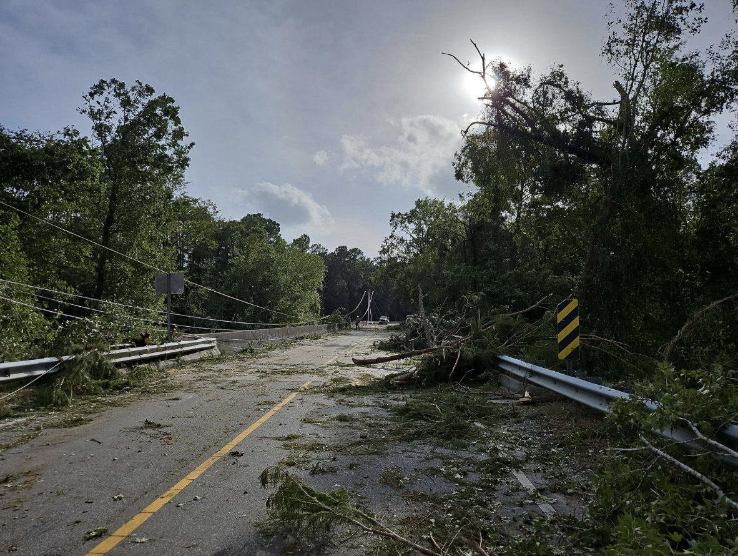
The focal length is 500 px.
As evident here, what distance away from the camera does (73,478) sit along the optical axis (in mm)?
5000

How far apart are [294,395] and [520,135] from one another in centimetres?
1320

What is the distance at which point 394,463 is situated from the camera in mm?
5742

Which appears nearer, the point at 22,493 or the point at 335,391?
the point at 22,493

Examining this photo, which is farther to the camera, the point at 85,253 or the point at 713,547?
the point at 85,253

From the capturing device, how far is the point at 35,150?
20.3 metres

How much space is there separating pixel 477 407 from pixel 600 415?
2.23 metres

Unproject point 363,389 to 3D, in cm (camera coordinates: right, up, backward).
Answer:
(-12, -258, -1155)

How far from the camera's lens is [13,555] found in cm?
334

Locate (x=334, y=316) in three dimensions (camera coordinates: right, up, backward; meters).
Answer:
(-4.37, -4.93, -63.97)

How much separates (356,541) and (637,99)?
17987 millimetres

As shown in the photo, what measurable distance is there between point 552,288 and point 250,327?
27.7 meters

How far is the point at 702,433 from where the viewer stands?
155 inches

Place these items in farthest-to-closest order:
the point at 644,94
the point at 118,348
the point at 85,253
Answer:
the point at 85,253, the point at 644,94, the point at 118,348

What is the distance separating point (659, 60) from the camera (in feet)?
54.1

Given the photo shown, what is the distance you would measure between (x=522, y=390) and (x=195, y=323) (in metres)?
42.1

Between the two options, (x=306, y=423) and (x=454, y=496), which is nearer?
(x=454, y=496)

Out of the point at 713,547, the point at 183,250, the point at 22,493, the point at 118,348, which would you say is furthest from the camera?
the point at 183,250

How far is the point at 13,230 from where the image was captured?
18.6m

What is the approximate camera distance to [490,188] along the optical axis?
2061 centimetres

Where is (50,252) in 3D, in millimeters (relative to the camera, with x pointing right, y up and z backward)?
(-13599, 1108, -21297)

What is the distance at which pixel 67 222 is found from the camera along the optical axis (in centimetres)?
2183

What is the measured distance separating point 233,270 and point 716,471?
5035cm
